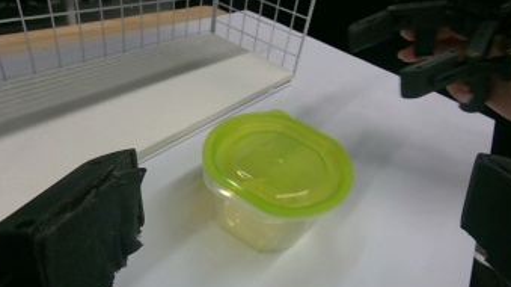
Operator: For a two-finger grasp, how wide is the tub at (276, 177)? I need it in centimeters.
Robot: 10.2 cm
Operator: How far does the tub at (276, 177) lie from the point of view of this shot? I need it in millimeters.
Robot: 225 mm
